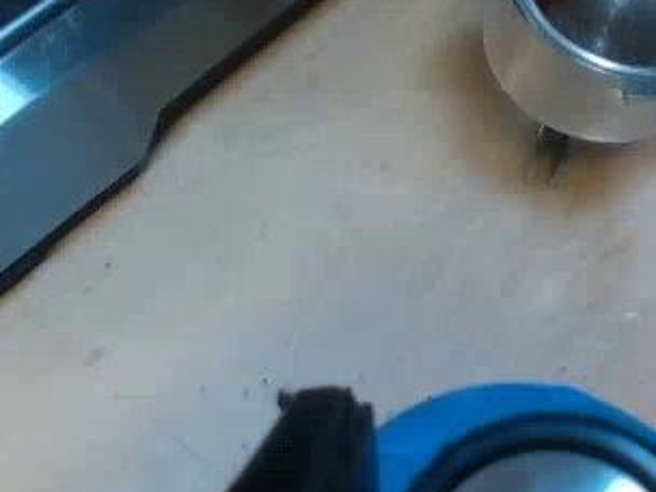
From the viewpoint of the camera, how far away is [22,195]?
0.990ft

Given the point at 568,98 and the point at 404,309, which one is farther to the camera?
the point at 404,309

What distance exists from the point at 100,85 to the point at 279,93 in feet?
0.209

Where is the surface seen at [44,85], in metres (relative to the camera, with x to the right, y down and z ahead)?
(-0.061, -0.035, 0.294)

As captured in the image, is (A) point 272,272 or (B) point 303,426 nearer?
(B) point 303,426

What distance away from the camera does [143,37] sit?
30.4cm

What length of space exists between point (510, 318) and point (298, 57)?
9.5cm

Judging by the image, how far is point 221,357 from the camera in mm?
318

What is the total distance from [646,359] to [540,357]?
26mm

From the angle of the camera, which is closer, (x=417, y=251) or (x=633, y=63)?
(x=633, y=63)

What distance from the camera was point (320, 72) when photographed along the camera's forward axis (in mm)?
356

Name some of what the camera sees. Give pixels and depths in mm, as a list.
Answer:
- table (316,290): 325 mm
- metal holder (618,9): 308 mm

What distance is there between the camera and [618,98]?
28.0 centimetres

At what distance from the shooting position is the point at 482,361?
31.5cm

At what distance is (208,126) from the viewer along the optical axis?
34.9 centimetres

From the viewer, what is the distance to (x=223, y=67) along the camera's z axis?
0.357 meters

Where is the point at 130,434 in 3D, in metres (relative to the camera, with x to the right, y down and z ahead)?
(-0.045, 0.043, 0.310)
